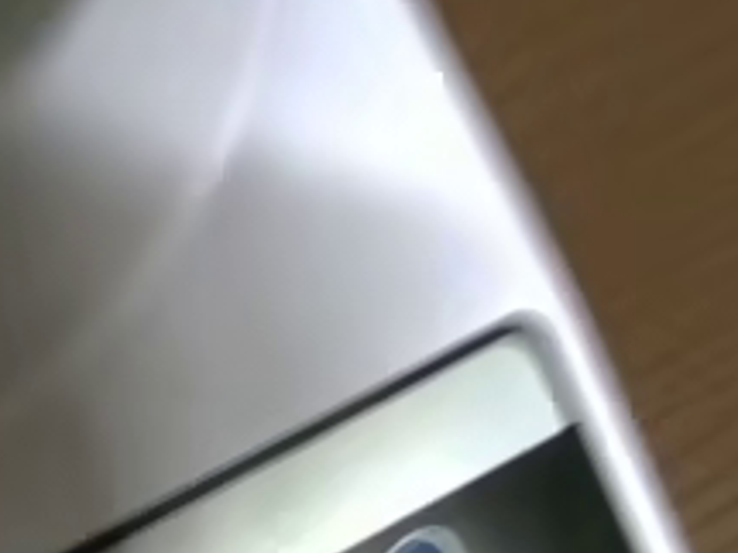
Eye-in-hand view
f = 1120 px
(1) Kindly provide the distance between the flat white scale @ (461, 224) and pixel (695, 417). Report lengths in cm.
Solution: 5 cm
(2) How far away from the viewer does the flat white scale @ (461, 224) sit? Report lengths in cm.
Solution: 14 cm
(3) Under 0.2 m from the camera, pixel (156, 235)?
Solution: Yes
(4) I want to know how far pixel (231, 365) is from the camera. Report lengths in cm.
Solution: 13 cm
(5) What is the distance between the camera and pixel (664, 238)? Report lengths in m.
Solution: 0.17 m
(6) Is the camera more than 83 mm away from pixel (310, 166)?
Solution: Yes
